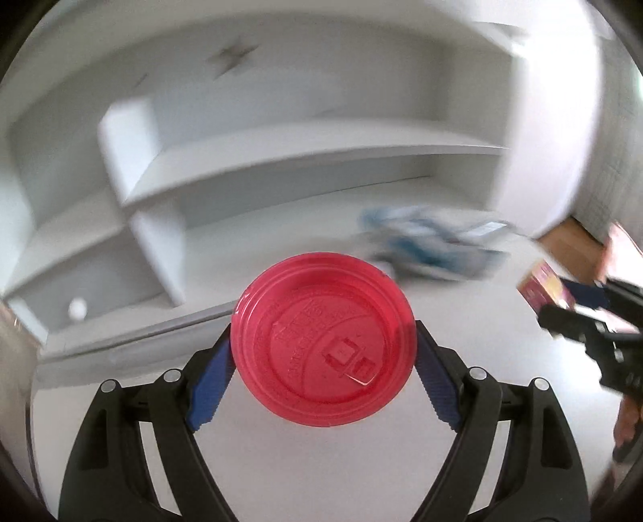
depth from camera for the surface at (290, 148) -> I'd say 17.1cm.
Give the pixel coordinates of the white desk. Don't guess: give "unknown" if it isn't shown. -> (281, 462)
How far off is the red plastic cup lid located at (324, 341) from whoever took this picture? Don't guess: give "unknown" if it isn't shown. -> 11.3cm.
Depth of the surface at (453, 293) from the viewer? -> 22.3cm or so.
